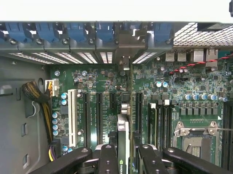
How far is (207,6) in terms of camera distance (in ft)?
0.240

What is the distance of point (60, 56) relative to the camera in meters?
0.145

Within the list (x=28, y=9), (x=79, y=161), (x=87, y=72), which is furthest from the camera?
(x=87, y=72)

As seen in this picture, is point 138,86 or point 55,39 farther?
point 138,86

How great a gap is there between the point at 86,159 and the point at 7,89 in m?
0.108

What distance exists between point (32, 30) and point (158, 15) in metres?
0.091

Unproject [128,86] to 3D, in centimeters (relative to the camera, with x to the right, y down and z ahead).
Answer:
(1.9, -0.3, 22.5)

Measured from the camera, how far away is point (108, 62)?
0.671 feet

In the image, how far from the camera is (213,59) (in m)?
0.197

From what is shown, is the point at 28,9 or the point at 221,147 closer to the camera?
the point at 28,9

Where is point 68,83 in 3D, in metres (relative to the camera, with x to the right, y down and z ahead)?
(-0.074, -0.009, 0.223)

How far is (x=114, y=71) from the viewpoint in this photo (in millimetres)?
224

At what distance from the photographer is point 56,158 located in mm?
210

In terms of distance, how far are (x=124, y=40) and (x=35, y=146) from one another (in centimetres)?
18.0

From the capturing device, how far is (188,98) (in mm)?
221

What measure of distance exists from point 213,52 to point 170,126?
12.4 cm

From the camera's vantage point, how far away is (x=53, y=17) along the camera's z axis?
2.79 inches

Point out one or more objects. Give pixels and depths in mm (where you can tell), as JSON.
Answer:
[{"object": "green motherboard", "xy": [182, 83], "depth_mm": 227}, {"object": "gpu", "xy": [123, 132]}]
